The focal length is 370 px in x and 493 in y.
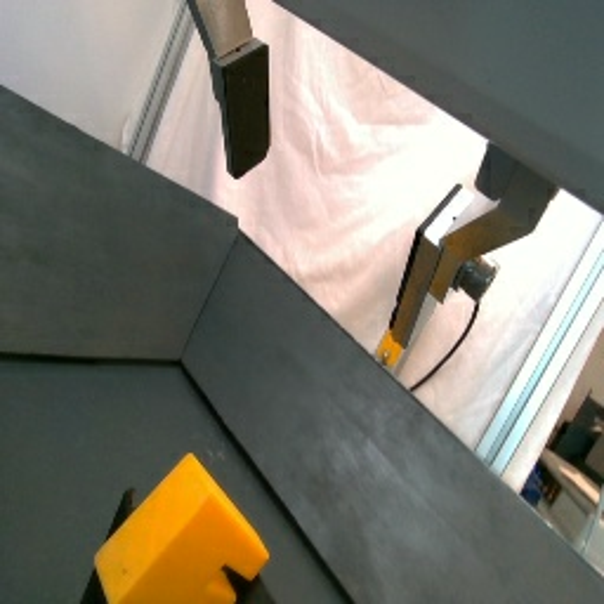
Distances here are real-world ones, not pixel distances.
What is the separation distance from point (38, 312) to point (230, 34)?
1.155 ft

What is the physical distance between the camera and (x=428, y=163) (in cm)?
66.1

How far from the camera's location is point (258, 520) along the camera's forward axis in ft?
1.29

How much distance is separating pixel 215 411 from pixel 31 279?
0.23m

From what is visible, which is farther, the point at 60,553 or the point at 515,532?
the point at 515,532

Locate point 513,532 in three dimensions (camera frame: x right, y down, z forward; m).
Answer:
(0.242, 0.189, 0.405)

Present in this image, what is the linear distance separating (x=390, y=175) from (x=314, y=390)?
1.199 feet

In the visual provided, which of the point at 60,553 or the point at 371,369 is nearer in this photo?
the point at 60,553

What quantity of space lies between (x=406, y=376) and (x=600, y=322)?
25.6cm

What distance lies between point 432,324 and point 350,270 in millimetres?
169

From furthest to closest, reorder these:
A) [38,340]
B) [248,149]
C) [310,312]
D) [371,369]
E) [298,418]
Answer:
[310,312], [371,369], [298,418], [38,340], [248,149]

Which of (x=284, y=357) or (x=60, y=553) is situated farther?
(x=284, y=357)

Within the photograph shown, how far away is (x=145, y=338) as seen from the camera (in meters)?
0.48

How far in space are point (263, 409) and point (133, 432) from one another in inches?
6.39

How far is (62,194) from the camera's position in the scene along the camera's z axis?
1.345 feet

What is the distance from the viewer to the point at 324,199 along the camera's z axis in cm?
75.9

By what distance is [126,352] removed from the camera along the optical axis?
455 mm

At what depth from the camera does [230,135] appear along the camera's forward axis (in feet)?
0.49

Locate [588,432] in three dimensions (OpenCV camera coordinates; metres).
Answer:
(2.624, 0.862, 3.268)

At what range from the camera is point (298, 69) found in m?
0.81

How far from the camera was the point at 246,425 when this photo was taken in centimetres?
47.0

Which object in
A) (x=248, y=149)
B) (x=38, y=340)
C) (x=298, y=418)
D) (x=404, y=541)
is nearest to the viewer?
(x=248, y=149)

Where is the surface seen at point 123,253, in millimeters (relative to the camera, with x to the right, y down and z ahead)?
(-218, -49, 468)
